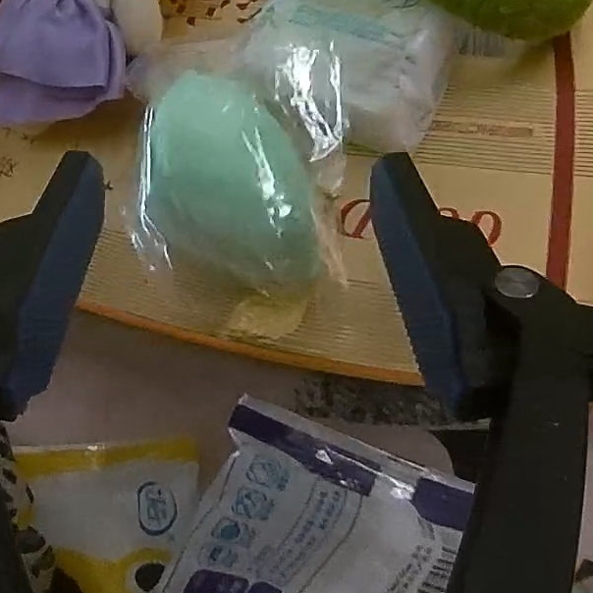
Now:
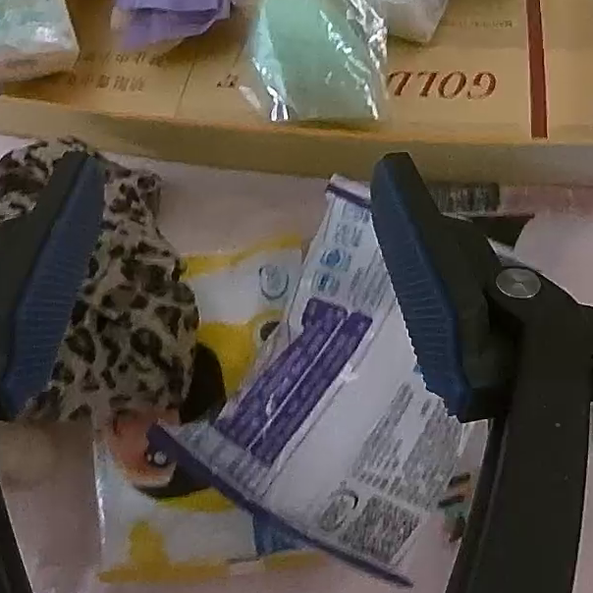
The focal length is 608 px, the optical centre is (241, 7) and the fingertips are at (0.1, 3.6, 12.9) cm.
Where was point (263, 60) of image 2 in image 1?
[150, 201]
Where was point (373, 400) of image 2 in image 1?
out of view
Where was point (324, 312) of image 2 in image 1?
[216, 585]
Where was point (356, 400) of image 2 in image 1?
out of view
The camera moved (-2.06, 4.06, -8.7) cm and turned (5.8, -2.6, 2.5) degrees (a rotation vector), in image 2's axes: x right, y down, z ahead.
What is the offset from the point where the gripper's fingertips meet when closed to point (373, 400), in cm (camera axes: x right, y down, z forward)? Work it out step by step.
Same point in image 1: out of view, so can't triangulate
Estimated depth ≈ 13.1 cm
Right of the camera ≈ 3.4 cm
Down from the camera ≈ 10.2 cm
Offset = (right, down, depth) - fingertips = (3.4, 10.2, 13.1) - (0.1, 3.6, 12.9) = (3.3, 6.6, 0.2) cm
Between the fingers? no
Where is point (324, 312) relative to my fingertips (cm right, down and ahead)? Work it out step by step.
Same point in image 1: (216, 585)
Lens distortion: too large to triangulate
Estimated depth ≈ 15.6 cm
Right of the camera ≈ 2.3 cm
Down from the camera ≈ 8.7 cm
Offset = (right, down, depth) - fingertips = (2.3, 8.7, 15.6) - (0.1, 3.6, 12.9) = (2.2, 5.1, 2.7) cm
Between the fingers? no
